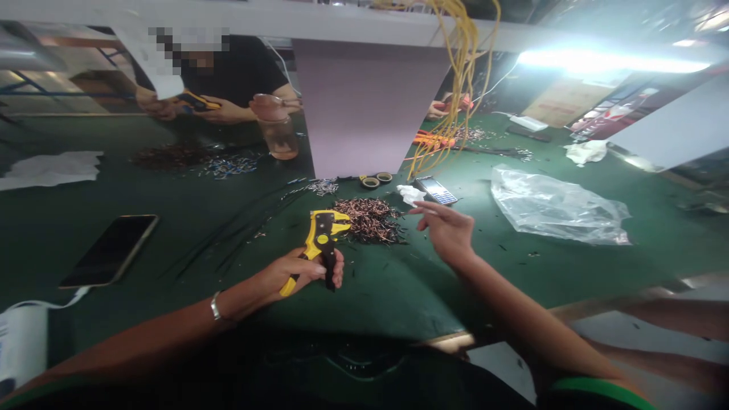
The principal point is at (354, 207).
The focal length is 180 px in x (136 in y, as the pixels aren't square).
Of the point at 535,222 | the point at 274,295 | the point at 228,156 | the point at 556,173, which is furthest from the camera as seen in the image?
the point at 556,173

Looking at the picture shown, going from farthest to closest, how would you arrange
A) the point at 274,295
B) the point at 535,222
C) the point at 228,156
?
the point at 228,156 > the point at 535,222 > the point at 274,295

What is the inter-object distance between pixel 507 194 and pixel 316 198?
522mm

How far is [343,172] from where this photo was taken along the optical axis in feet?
1.549

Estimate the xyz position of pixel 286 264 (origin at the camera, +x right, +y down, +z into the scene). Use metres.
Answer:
(-0.091, 0.102, 0.243)

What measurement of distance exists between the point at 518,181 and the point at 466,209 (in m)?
0.217

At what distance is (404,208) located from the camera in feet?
1.456

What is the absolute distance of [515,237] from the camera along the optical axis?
41.7 centimetres

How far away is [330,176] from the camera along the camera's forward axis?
1.580 feet

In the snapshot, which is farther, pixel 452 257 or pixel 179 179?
pixel 179 179

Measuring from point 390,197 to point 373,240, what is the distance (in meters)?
0.159

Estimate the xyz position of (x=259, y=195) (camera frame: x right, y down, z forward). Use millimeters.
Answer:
(-230, -38, 441)

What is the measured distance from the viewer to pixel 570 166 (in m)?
0.632

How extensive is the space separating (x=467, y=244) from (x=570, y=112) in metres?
1.044

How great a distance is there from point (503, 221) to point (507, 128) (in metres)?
0.668

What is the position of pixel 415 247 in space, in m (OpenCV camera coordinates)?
(0.131, 0.112, 0.379)

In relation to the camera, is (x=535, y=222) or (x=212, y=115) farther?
(x=212, y=115)

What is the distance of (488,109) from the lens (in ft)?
7.450

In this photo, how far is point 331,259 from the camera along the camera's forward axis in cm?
29.2

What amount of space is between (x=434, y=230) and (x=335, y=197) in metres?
0.258

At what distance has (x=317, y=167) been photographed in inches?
17.75

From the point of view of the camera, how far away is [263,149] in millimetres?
567
